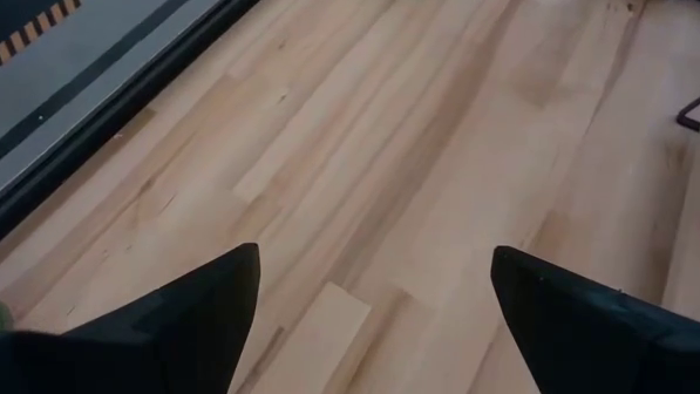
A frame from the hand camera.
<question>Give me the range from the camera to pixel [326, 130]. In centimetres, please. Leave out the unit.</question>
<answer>37.8</answer>
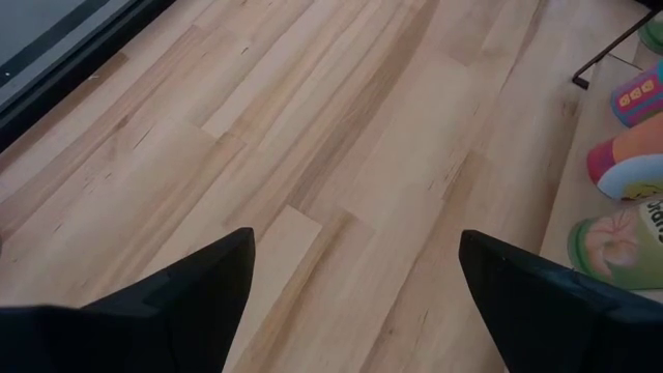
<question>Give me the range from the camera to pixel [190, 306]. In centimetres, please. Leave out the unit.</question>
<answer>6.6</answer>
